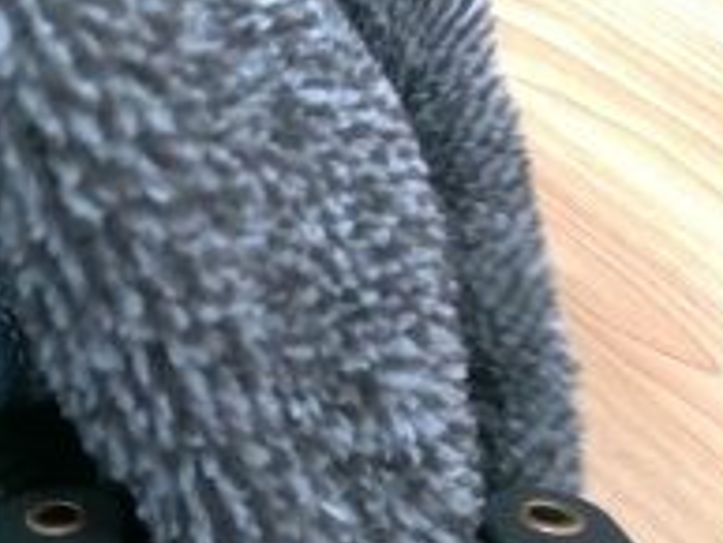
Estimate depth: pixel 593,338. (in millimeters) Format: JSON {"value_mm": 242}
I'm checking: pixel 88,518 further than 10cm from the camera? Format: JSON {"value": false}
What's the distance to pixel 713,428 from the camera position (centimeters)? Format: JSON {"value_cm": 23.1}
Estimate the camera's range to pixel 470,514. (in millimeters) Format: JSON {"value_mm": 76}
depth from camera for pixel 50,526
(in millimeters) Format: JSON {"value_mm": 69}
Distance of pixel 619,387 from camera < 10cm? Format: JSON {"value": false}
